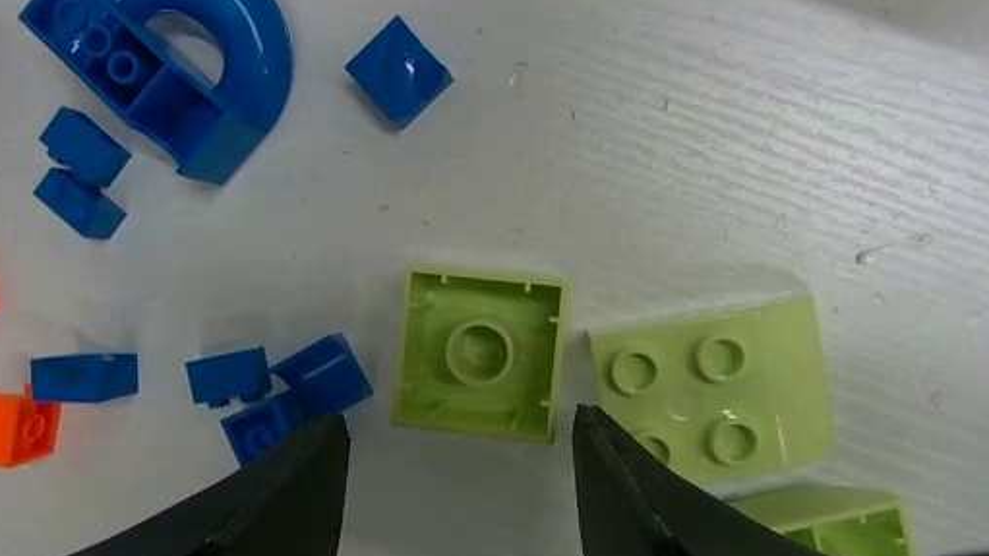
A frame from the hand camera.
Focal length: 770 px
How long is a straight line from the fingertips to the lime green square lego located at x=484, y=332? Measure in centimetres. 2
